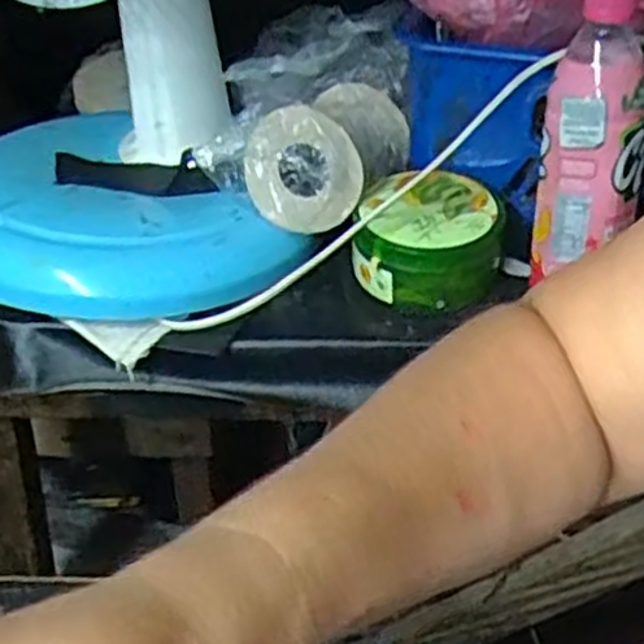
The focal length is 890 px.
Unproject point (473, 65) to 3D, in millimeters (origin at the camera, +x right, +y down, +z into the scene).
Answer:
(102, -173, 591)

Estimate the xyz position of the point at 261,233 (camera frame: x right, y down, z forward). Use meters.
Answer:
(-0.042, -0.062, 0.616)

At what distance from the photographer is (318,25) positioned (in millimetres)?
748

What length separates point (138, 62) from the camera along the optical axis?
0.626 m

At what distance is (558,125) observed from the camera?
527 millimetres

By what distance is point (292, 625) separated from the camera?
20.6 cm

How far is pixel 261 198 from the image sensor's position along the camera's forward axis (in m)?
0.623

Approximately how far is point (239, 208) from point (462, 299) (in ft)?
0.550

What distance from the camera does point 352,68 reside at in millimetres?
675

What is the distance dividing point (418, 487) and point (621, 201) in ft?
1.132

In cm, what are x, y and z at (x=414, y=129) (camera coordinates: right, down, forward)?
(6.8, -14.2, 64.7)

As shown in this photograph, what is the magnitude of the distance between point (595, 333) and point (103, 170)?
468mm

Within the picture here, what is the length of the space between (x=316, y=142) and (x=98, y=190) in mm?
168

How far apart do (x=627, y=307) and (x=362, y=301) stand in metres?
0.321

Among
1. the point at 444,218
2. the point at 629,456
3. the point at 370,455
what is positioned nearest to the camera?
the point at 370,455

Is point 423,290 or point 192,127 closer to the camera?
point 423,290

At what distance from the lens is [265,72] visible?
26.50 inches

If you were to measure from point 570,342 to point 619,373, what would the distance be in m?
0.023

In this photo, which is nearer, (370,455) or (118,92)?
(370,455)

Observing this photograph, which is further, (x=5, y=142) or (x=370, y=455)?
(x=5, y=142)

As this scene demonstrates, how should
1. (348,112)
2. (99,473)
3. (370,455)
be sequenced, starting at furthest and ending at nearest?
1. (99,473)
2. (348,112)
3. (370,455)

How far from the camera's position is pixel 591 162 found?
527 mm

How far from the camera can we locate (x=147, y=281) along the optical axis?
581 millimetres
